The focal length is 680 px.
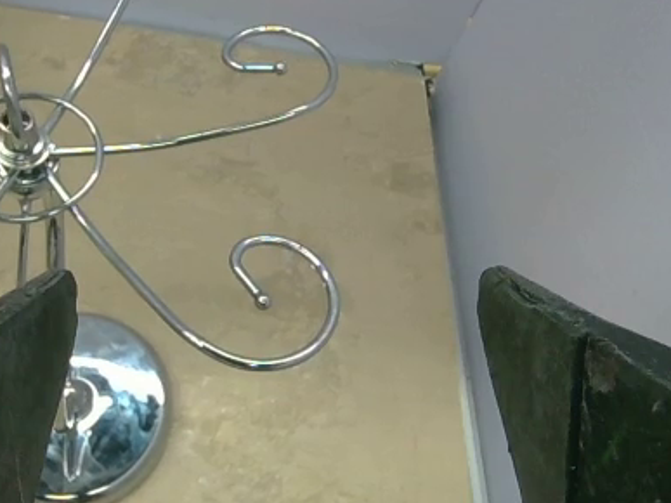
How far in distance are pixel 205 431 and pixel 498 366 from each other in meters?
0.420

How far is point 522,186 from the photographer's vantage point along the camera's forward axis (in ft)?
1.973

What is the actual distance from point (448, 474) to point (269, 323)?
0.187 meters

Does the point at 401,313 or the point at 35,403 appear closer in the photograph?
the point at 35,403

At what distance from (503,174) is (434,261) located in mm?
103

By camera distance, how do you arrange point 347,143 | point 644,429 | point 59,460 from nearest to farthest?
point 644,429 → point 59,460 → point 347,143

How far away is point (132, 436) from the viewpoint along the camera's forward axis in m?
0.486

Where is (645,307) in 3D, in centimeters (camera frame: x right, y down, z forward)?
(19.1, 3.4, 43.9)

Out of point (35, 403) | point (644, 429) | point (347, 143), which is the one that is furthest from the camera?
point (347, 143)

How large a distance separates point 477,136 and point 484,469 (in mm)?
319

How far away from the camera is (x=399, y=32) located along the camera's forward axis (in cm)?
76.7

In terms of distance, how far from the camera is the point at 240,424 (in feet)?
1.752

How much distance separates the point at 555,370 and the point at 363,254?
528 mm

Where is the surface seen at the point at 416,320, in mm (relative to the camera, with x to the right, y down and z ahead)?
(71, 60, 622)

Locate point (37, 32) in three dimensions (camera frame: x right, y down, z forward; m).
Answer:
(-0.309, -0.227, 0.667)

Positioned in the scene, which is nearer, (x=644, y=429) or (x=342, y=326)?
(x=644, y=429)

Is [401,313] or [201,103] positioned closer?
[401,313]

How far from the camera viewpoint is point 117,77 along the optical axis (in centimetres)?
66.5

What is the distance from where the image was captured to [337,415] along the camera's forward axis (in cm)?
56.0

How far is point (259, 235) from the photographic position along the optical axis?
0.620 meters

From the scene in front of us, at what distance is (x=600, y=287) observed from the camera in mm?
482

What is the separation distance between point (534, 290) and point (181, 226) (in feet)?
1.658

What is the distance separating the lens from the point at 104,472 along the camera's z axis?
1.546 feet
